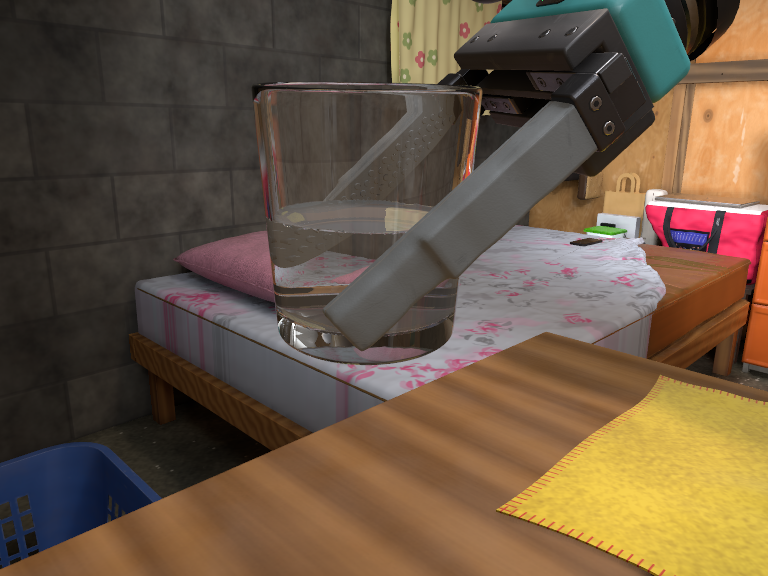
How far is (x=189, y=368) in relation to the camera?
1636 millimetres

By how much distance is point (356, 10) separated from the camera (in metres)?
2.295

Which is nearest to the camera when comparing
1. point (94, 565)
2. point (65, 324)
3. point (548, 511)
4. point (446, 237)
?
point (446, 237)

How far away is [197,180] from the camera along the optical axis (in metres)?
1.967

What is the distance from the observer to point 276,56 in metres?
2.087

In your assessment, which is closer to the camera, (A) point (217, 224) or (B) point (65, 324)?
(B) point (65, 324)

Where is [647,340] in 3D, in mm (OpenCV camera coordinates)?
(737, 147, 1666)

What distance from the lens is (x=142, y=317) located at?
1.857m

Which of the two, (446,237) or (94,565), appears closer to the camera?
(446,237)

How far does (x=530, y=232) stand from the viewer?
2.806 metres

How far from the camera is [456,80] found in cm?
26.2

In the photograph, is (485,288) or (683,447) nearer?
(683,447)

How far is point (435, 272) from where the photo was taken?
0.185 metres

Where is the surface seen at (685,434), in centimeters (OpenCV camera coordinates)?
(19.9, 9.7, 39.3)

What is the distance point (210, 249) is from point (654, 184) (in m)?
2.214

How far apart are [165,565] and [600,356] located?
0.394 metres

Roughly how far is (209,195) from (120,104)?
0.391 meters

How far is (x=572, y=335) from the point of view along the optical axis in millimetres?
1416

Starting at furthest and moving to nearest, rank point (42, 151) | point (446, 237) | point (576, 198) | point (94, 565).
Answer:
point (576, 198), point (42, 151), point (94, 565), point (446, 237)

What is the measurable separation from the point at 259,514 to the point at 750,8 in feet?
9.973

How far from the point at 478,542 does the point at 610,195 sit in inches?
118.18

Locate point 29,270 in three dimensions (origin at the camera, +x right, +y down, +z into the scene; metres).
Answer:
(-0.991, -0.049, 1.665)

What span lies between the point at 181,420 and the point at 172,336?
39.2cm
